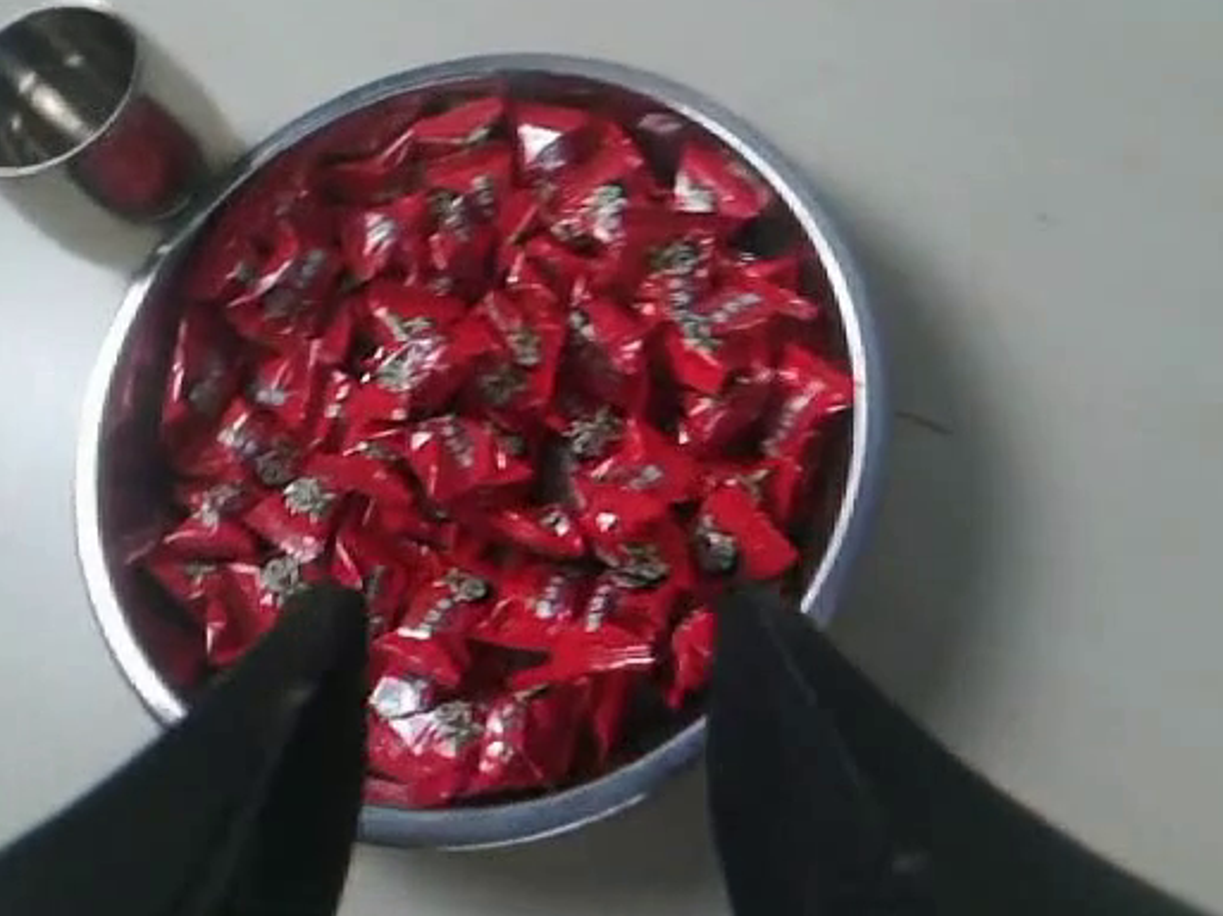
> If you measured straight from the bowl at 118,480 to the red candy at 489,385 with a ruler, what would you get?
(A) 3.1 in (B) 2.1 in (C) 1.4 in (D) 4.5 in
D
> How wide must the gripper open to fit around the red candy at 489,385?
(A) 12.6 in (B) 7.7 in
B
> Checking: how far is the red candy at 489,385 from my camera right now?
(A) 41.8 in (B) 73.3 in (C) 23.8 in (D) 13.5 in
D
